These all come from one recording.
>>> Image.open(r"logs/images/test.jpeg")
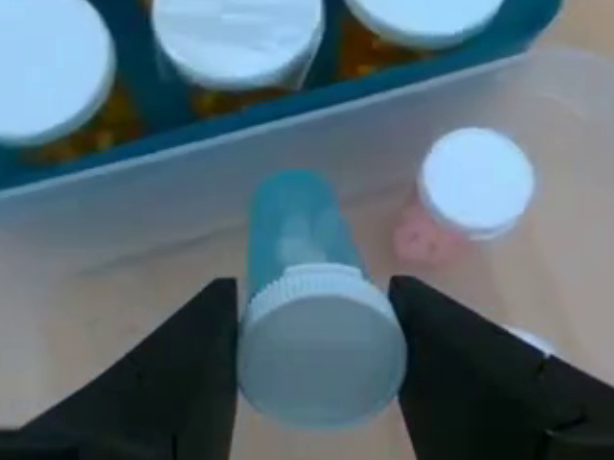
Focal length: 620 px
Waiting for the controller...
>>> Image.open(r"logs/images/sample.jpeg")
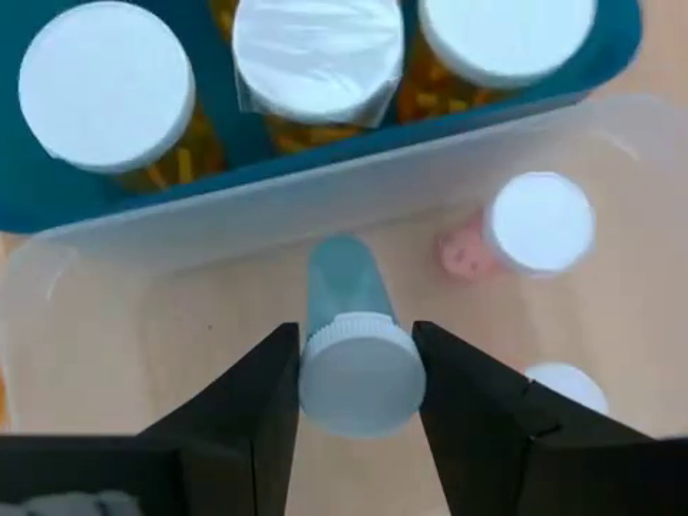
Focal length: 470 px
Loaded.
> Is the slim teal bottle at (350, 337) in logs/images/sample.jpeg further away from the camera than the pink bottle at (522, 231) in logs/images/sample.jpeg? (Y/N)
N
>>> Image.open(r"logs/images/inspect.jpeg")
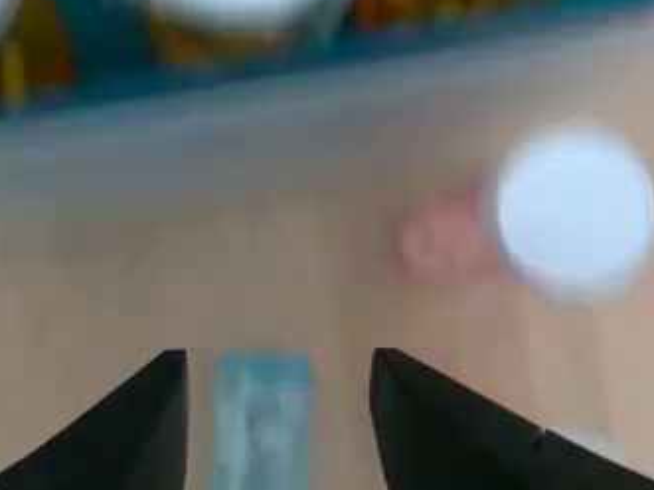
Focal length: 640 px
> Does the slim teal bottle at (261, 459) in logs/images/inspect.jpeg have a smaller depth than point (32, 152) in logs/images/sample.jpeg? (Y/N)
N
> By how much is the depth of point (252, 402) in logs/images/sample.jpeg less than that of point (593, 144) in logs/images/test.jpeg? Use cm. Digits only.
15.9
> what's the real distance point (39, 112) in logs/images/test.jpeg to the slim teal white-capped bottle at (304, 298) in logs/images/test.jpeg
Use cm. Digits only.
9.8
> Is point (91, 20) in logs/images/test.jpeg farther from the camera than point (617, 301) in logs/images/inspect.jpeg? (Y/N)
N
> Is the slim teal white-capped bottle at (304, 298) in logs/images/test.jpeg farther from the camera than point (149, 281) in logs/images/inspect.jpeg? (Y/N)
N
